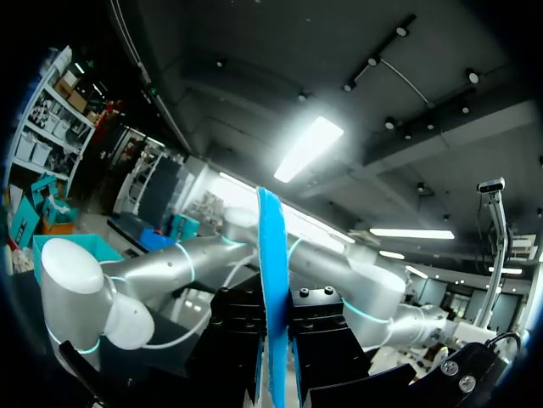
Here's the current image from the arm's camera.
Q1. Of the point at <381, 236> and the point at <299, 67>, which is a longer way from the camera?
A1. the point at <381, 236>

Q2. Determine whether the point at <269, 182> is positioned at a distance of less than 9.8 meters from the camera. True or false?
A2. true

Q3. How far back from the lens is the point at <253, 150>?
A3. 4.15 meters

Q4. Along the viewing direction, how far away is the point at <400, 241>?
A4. 4.31 meters

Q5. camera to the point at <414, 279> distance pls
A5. 4.48 meters

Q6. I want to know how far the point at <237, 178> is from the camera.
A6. 4.97 meters

